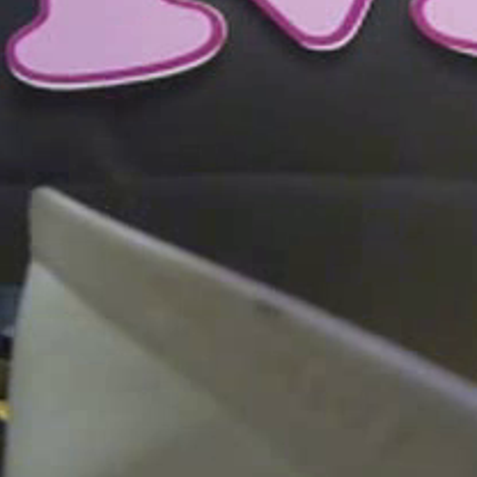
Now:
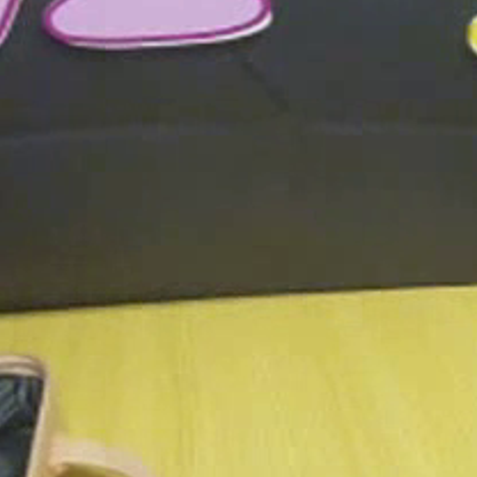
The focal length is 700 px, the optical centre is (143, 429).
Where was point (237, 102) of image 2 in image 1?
out of view
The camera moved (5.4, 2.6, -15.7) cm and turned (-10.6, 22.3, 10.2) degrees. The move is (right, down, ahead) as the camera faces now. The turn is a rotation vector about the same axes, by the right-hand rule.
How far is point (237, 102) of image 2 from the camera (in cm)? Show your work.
Match in image 1: out of view, so can't triangulate
Depth by eye ≈ 46.2 cm
